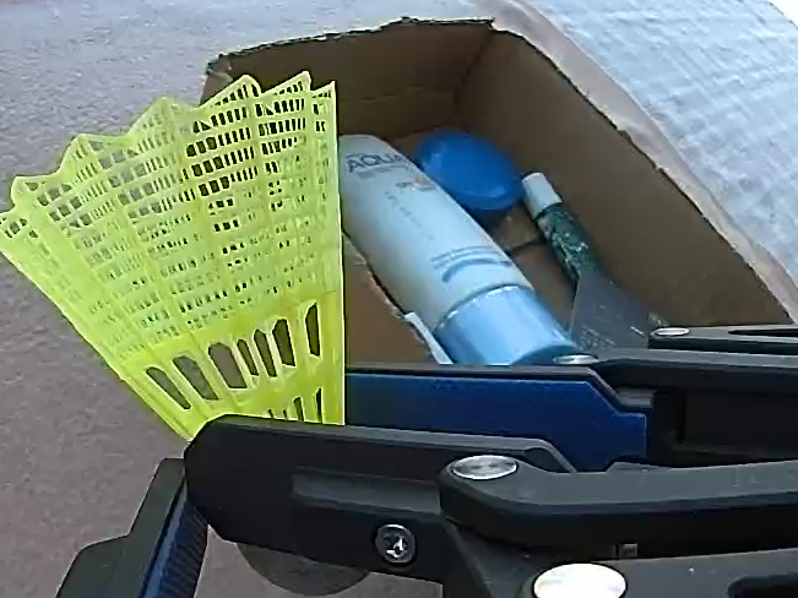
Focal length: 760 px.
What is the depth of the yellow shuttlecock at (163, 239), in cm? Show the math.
Real span ≈ 4.8 cm
Endpoints: (155, 104), (175, 430)
Span in the image = √((175 - 155)² + (430 - 104)²) = 327 px
Depth = focal length · real span / span in the image = 760 · 4.8 / 327 = 11.2 cm
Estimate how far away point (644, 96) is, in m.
0.508
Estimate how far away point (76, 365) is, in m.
0.237
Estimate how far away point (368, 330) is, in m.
0.221
